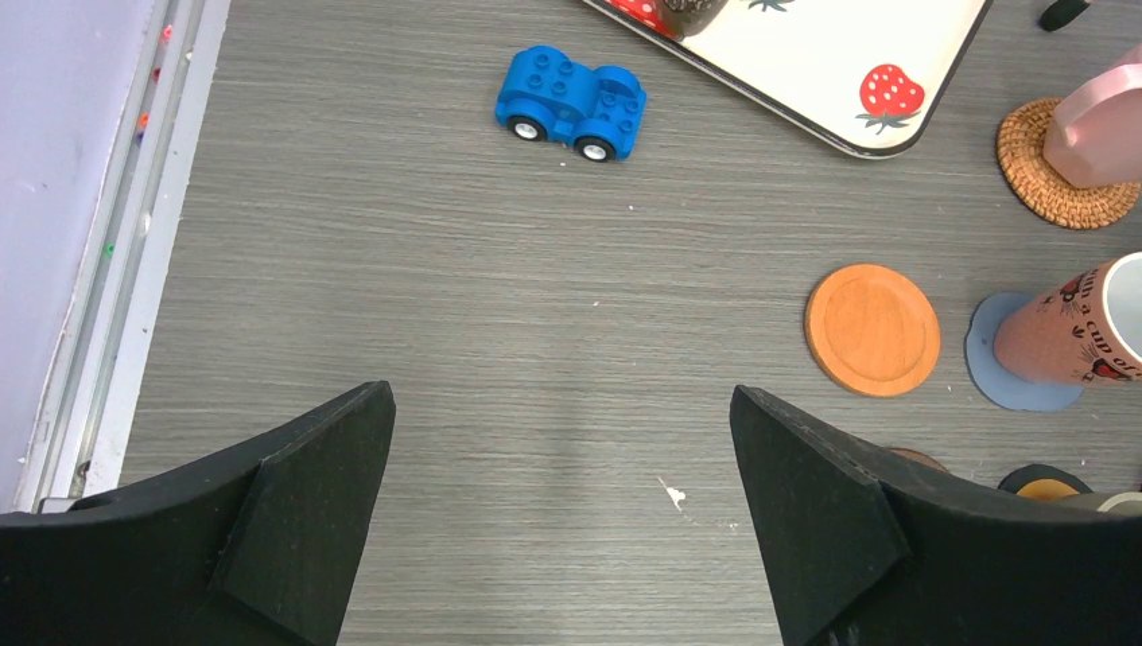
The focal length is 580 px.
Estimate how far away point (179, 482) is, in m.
0.08
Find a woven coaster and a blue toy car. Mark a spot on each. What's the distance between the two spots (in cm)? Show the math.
Woven coaster: pixel (1072, 207), depth: about 41.4 cm
Blue toy car: pixel (564, 104), depth: about 37.0 cm
Difference across the image: about 36.9 cm
Depth difference = 41.4 - 37.0 = 4.4 cm
Distance = sqrt(difference across the image^2 + depth difference^2) = sqrt(36.9^2 + 4.4^2) = 37.2 cm
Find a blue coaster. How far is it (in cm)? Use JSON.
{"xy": [1021, 396], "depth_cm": 37.7}
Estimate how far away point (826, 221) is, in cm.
40.3
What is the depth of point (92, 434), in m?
0.35
